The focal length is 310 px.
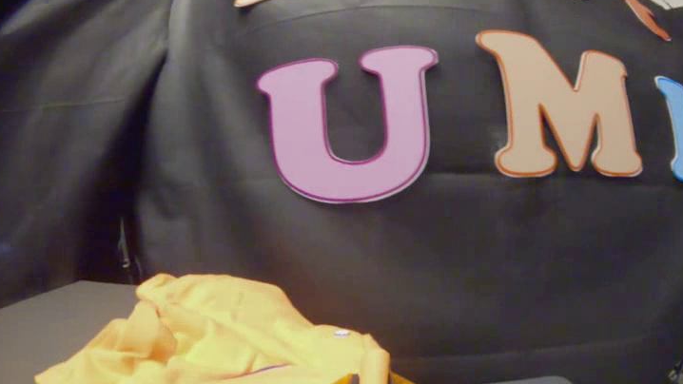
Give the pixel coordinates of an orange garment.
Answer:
(206, 373)

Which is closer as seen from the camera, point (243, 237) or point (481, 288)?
point (481, 288)

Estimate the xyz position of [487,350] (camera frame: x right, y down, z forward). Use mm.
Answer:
(265, 322, 451)

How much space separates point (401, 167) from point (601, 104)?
42.2 centimetres

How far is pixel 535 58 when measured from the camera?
17.31 inches

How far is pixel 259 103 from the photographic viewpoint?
56.4 centimetres

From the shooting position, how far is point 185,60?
2.017 ft

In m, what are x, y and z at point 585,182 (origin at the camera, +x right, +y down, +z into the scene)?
(0.419, -0.043, 0.427)

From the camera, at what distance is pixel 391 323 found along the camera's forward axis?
48.6 centimetres

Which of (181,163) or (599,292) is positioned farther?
(181,163)

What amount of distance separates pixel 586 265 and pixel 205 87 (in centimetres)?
85.1

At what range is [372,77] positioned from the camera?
51.8cm

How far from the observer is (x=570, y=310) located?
1.389 ft

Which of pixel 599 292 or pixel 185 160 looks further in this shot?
pixel 185 160

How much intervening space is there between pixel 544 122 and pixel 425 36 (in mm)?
271

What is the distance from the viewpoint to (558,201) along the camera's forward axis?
438 mm

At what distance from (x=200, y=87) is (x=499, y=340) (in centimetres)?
83.6

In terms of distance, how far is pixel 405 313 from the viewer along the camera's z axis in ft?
1.584
